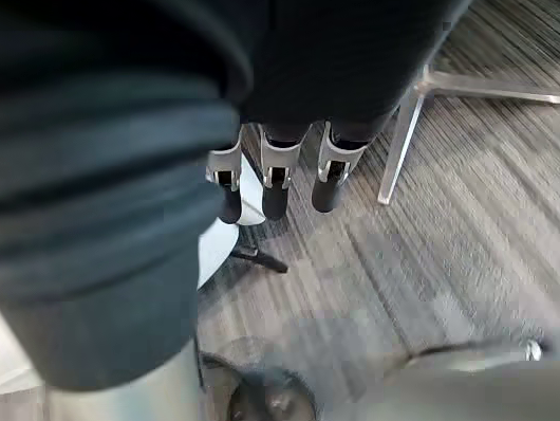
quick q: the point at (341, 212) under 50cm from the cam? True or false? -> False
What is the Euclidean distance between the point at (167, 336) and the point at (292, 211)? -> Approx. 69.2cm
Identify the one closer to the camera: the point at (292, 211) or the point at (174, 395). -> The point at (174, 395)
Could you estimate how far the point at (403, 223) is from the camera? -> Approx. 63.0cm
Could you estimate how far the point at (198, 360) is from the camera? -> Approx. 7.3cm
